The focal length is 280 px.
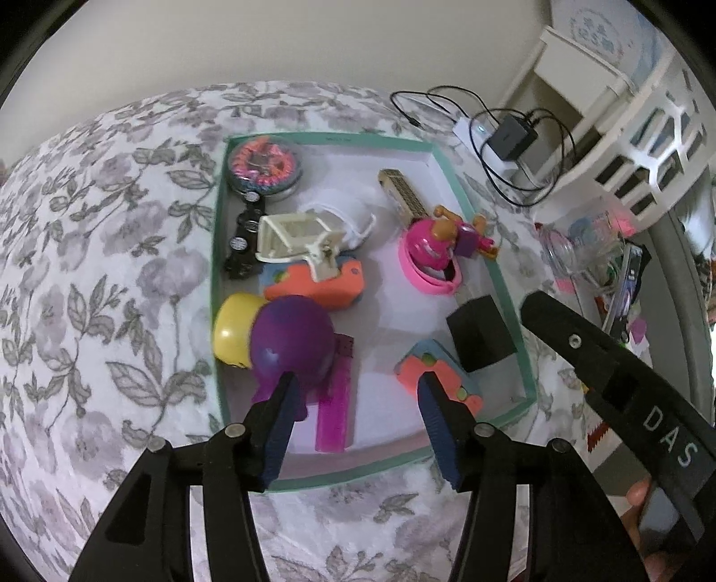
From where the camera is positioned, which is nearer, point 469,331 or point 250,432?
point 250,432

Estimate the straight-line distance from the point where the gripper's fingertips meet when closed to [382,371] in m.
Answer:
0.071

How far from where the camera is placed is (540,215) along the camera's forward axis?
0.328 m

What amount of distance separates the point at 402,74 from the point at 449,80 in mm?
100

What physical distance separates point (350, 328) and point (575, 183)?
1.165ft

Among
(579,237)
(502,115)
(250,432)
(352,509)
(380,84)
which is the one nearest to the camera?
(250,432)

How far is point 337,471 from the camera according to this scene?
153 millimetres

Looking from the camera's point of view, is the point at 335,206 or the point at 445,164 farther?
the point at 445,164

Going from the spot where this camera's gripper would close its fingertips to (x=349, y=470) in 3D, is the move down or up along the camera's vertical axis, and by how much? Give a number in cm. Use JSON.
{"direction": "down", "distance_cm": 6.9}

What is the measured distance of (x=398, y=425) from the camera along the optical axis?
0.186 m

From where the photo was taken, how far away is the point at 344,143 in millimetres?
258

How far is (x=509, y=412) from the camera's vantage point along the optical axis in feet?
0.622

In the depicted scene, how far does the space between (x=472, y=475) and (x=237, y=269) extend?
180 mm

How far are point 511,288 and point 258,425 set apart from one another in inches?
10.99

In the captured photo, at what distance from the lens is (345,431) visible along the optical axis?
0.559ft

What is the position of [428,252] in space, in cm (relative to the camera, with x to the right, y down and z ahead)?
(5.5, -4.3, 20.4)

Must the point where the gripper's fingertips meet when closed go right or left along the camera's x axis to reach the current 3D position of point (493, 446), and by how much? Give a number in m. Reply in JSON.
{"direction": "right", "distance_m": 0.040}

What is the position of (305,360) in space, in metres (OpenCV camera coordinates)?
(-0.026, 0.027, 0.138)

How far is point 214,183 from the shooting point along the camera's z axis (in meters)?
0.226

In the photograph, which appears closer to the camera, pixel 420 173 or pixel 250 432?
pixel 250 432

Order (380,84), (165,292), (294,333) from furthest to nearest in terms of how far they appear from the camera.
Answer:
(380,84) → (165,292) → (294,333)

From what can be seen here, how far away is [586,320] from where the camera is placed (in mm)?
81

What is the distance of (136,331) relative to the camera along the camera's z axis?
16.4cm

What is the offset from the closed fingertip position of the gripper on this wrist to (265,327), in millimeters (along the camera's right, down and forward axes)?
(-47, -24, 5)

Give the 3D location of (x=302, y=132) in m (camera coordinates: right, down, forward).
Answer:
(-0.055, -0.178, 0.235)

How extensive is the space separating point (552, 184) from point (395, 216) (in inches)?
9.55

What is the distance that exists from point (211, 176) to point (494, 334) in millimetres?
297
